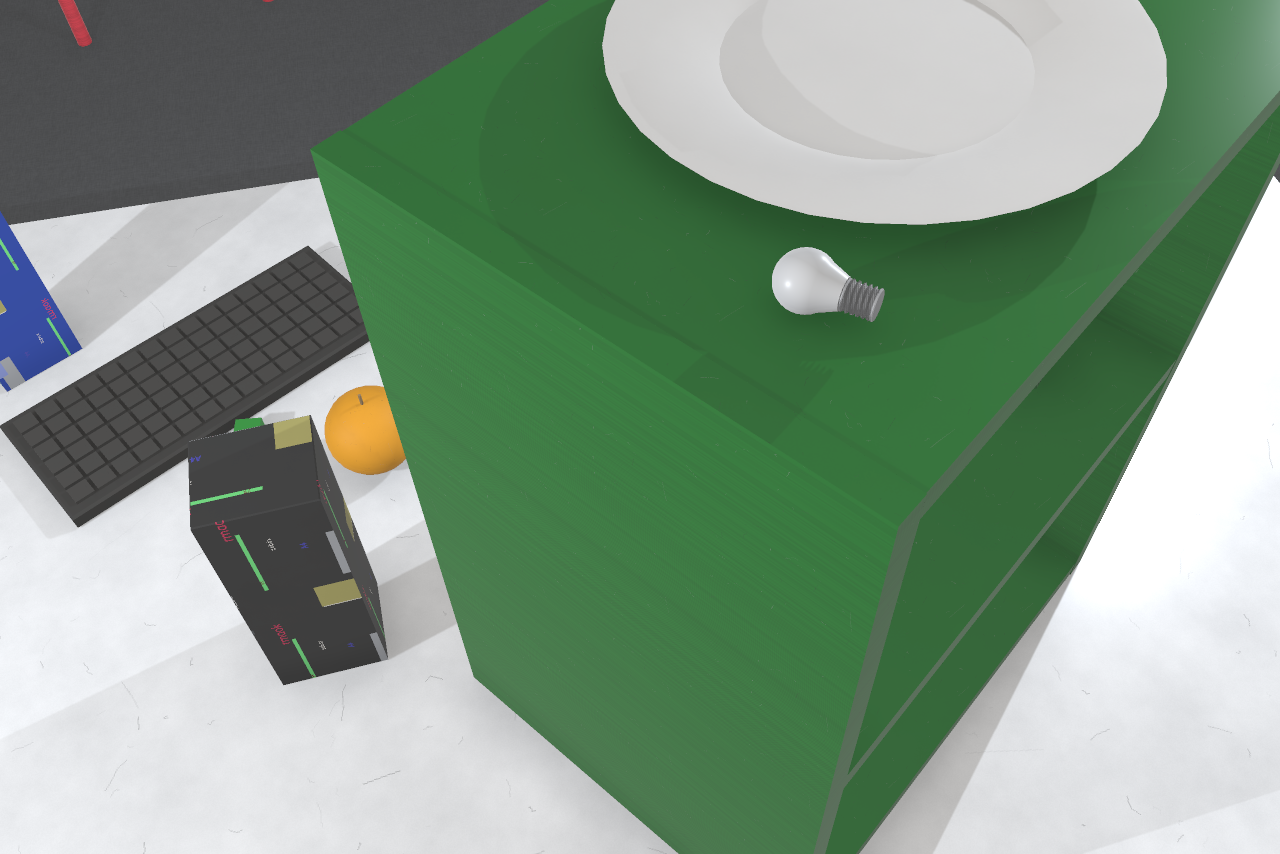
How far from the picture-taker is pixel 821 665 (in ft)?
1.436

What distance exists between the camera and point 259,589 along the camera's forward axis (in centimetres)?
72.9

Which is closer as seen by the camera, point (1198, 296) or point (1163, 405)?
point (1198, 296)

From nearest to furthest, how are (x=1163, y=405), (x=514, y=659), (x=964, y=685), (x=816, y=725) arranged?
(x=816, y=725) → (x=514, y=659) → (x=964, y=685) → (x=1163, y=405)

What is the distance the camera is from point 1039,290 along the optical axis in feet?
1.326

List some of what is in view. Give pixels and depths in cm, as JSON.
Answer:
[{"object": "box", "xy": [286, 548], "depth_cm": 70.4}]

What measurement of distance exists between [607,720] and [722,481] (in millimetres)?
309

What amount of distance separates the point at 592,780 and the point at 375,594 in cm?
20.7

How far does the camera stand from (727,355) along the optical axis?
15.34 inches

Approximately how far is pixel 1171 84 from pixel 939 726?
45.2 centimetres

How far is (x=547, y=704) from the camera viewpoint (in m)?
0.735

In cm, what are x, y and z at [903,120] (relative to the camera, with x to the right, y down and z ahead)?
(10.2, -11.9, 45.7)

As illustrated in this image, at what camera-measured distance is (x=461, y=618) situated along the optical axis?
74.8cm

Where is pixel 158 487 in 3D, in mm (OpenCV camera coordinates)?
(-382, 48, 933)

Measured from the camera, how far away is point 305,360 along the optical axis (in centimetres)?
99.4

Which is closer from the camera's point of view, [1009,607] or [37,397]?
[1009,607]

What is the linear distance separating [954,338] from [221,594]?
65.2 centimetres

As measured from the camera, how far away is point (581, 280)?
41.3cm
